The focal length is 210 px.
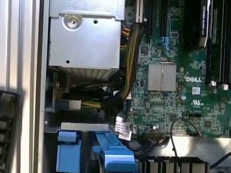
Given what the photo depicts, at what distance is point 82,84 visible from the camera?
278 mm

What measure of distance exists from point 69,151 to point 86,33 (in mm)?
109

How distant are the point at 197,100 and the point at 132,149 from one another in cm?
13.4

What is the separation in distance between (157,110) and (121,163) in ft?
0.789

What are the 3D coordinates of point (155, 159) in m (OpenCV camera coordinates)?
(0.053, 0.098, 0.283)

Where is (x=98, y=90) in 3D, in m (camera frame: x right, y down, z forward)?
(-0.023, 0.005, 0.289)

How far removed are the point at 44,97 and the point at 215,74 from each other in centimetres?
26.7

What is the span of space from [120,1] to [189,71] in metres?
0.206

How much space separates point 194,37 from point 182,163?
0.167m

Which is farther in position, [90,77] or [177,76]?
[177,76]

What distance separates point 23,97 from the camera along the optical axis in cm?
34.4

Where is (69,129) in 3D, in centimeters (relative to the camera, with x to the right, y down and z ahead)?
(-4.3, 4.0, 19.4)

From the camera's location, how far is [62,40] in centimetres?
18.8

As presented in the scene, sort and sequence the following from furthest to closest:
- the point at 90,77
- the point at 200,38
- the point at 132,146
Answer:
the point at 132,146, the point at 200,38, the point at 90,77

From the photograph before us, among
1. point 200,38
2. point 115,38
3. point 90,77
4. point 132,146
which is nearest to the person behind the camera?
point 115,38

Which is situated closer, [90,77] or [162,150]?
[90,77]

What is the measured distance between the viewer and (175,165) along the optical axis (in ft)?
0.889

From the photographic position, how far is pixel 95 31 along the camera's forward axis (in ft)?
0.630

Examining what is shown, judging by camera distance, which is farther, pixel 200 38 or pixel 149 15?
pixel 149 15

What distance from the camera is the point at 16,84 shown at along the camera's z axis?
0.344 meters

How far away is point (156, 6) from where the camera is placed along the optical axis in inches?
13.92

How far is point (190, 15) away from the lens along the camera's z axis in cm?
32.1

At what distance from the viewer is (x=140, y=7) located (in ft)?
1.116
